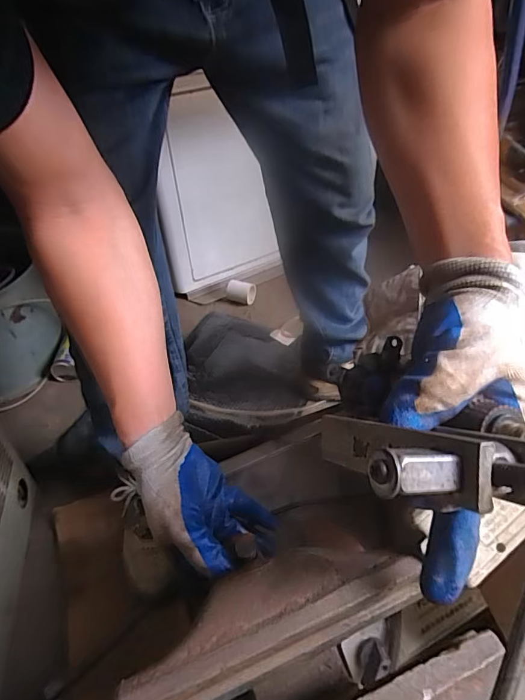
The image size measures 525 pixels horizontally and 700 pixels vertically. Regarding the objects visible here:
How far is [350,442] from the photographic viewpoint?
0.226m

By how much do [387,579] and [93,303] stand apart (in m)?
0.298

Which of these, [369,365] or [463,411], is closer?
[463,411]

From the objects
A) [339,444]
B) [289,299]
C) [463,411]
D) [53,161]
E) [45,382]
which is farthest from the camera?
[289,299]

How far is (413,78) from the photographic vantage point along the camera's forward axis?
0.978ft

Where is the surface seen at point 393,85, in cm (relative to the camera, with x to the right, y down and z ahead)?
(8.9, -18.0, 30.7)

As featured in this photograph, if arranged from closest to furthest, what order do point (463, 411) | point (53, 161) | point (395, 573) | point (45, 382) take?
point (463, 411), point (395, 573), point (53, 161), point (45, 382)

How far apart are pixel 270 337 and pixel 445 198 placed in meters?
0.864

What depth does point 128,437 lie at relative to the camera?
1.247 feet

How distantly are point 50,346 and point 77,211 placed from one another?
78.5 cm

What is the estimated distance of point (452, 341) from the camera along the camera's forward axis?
0.219 metres

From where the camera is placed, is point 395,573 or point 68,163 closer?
point 395,573

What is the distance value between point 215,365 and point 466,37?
2.796 feet

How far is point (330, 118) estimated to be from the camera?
0.581 m

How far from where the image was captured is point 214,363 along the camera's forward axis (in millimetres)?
1076

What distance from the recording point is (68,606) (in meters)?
0.692

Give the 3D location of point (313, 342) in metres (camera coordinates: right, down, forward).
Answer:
(0.097, -0.014, 0.853)

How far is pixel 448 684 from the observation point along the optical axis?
23.2 cm

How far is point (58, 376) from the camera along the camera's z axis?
3.351 feet

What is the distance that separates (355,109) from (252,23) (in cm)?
18.4

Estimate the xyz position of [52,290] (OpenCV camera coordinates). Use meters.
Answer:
(-0.174, -0.050, 0.374)

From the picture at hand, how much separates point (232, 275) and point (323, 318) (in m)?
0.513

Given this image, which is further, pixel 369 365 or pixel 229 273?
pixel 229 273
